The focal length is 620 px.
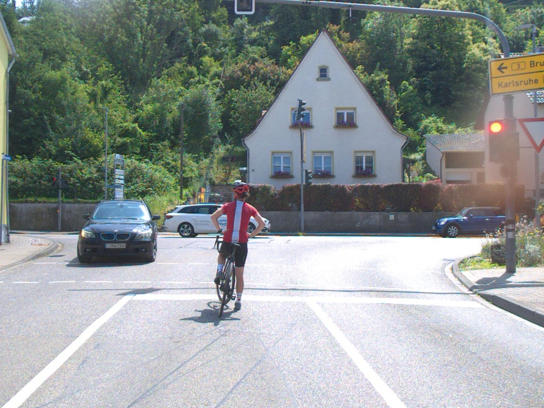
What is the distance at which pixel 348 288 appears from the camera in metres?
10.7

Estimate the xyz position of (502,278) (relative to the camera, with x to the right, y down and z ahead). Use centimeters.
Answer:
(441, 137, 1218)

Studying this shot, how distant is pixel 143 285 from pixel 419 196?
2486 centimetres

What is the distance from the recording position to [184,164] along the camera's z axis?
52308 millimetres

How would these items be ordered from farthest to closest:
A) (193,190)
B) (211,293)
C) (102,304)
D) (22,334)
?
(193,190), (211,293), (102,304), (22,334)

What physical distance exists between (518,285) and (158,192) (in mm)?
32311

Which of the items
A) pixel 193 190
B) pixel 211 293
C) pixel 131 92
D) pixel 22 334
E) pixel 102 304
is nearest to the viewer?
pixel 22 334

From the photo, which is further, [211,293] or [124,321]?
[211,293]

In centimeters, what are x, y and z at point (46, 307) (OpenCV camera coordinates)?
(-320, 139, 867)

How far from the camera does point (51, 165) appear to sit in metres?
37.1

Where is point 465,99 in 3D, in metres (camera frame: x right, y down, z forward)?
(22.34, -11.57, 73.04)

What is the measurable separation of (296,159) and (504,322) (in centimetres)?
3119

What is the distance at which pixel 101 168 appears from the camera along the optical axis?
37.1m

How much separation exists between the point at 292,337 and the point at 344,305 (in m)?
2.24

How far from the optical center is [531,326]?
26.0ft

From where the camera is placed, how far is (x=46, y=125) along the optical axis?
4528 cm

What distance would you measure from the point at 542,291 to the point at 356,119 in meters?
29.7

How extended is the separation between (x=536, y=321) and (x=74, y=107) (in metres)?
37.2

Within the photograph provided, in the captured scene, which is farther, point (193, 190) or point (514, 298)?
point (193, 190)

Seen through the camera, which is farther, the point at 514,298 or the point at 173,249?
the point at 173,249

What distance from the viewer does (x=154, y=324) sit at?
293 inches

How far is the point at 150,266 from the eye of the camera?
14.0m

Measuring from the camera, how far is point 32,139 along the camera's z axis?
45284 mm
